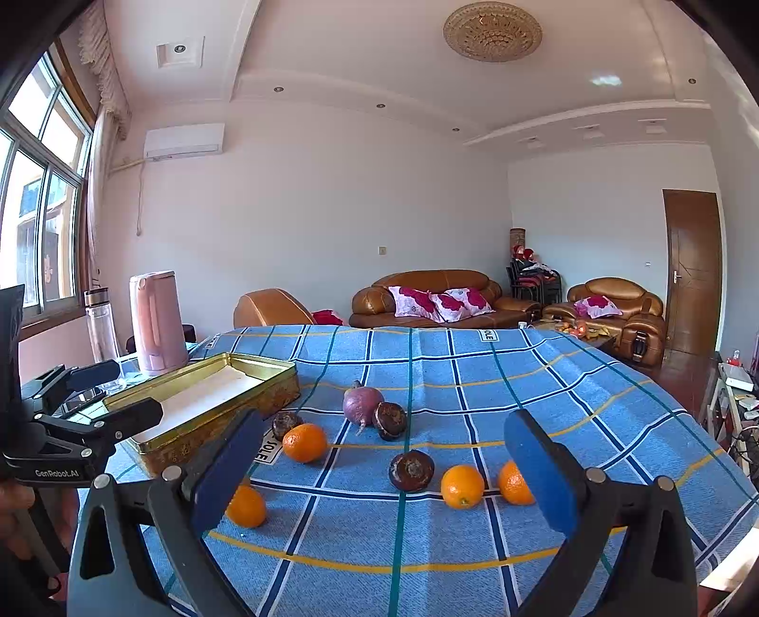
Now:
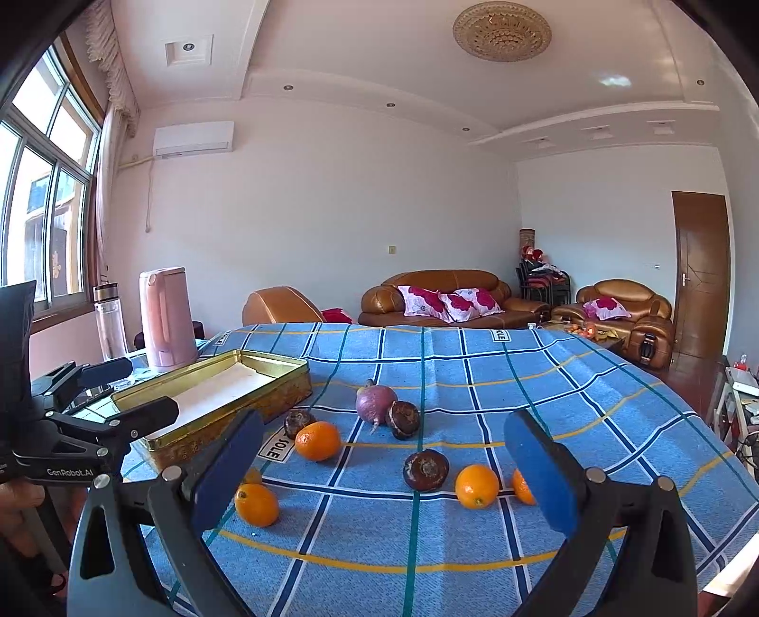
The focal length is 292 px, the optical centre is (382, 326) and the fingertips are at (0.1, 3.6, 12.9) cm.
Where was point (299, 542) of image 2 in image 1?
[286, 543]
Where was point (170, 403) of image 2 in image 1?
[154, 404]
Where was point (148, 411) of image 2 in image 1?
[134, 412]
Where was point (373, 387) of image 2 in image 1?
[360, 389]
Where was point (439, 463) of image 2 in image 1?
[425, 463]
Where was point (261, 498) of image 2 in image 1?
[249, 500]
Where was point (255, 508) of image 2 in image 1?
[243, 509]
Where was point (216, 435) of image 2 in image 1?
[206, 437]
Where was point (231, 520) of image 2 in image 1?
[220, 522]
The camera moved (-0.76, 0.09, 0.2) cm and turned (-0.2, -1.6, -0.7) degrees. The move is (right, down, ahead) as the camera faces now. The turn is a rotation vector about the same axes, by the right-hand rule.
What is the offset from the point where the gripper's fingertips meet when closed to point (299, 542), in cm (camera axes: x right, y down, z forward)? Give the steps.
Same point in image 1: (286, 543)
Lens distortion: too large to triangulate
Depth by eye ≈ 16.8 cm
Right of the camera ≈ -6.3 cm
Down from the camera ≈ 16.2 cm
From the fingertips = (right, down, depth) - fingertips = (-6.3, 16.2, 16.8) - (0.1, 3.6, 12.9) = (-6.4, 12.6, 3.9) cm
Between the fingers? no
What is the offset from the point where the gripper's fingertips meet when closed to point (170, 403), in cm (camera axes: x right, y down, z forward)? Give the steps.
Same point in image 1: (154, 404)
Lens distortion: too large to triangulate
Depth by eye ≈ 13.9 cm
Right of the camera ≈ -13.0 cm
Down from the camera ≈ 4.7 cm
From the fingertips = (right, down, depth) - fingertips = (-13.0, 4.7, 13.9) - (0.1, 3.6, 12.9) = (-13.1, 1.1, 1.0) cm
Between the fingers? no
